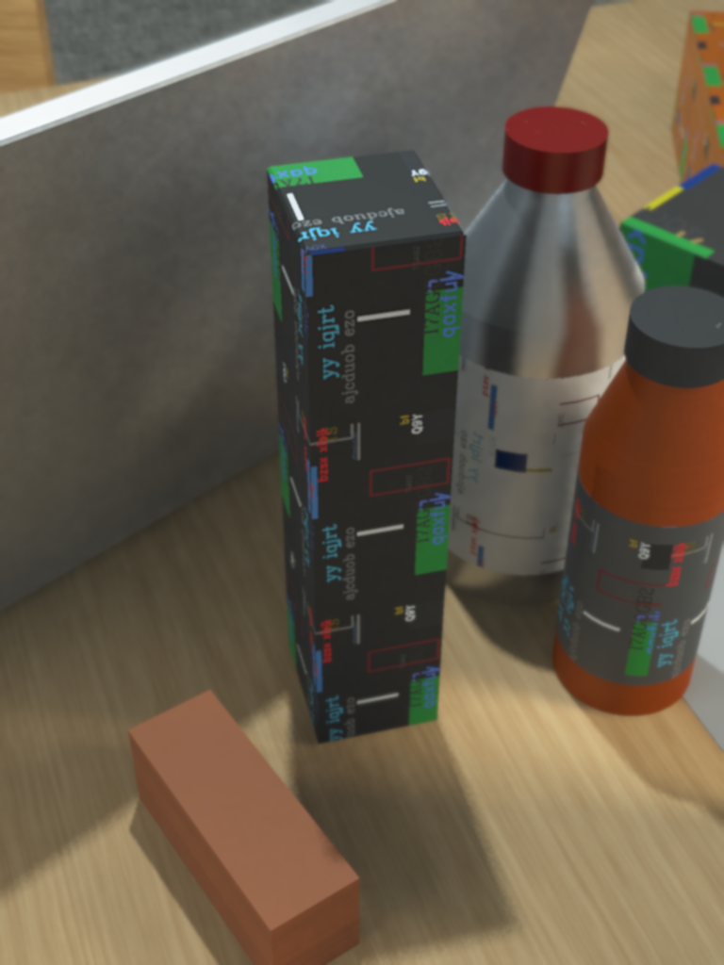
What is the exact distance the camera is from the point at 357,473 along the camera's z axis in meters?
0.36

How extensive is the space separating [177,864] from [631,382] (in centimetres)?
19.0

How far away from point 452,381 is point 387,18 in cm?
11.6

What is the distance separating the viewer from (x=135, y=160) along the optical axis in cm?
35.8

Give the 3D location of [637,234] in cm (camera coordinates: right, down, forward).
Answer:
(10.6, -9.6, 52.9)

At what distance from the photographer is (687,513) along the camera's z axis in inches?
15.11

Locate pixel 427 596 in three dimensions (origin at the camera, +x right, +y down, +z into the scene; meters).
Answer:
(0.019, 0.033, 0.400)

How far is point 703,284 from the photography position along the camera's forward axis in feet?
1.70

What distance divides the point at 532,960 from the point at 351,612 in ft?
0.35

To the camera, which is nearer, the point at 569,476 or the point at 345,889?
the point at 345,889

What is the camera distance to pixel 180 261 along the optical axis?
40.4cm

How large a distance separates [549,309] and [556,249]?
0.058ft

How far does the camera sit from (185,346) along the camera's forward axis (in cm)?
43.9

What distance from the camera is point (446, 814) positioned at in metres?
0.41

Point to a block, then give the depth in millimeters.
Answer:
[245,837], 367 millimeters

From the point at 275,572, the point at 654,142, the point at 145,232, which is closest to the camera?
the point at 145,232

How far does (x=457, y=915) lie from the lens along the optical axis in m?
0.39

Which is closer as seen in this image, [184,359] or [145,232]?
[145,232]
